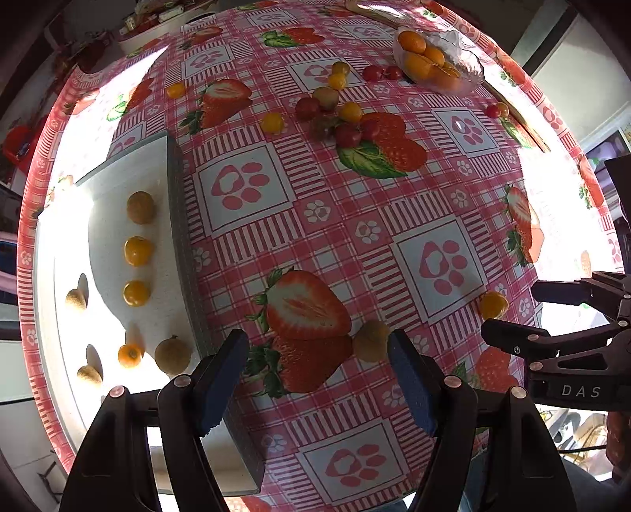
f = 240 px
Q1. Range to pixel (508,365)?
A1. 0.161 metres.

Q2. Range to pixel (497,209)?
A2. 0.189 metres.

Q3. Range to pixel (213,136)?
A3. 0.188 metres.

